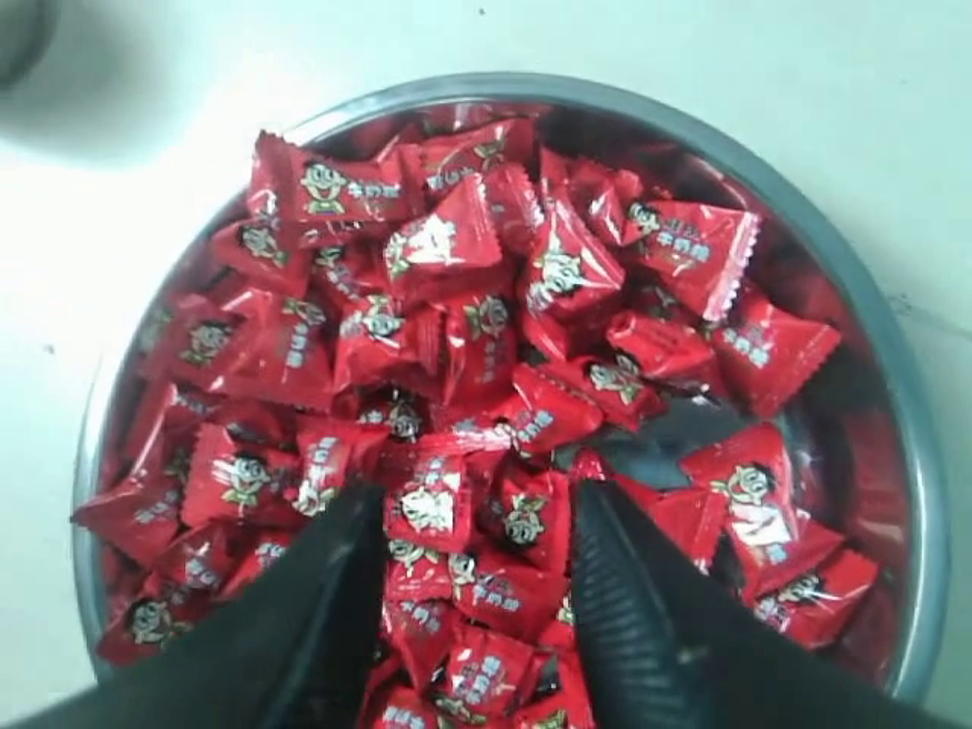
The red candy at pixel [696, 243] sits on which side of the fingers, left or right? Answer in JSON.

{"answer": "right"}

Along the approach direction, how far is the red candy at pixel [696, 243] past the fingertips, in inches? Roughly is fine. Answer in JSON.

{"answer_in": 4}

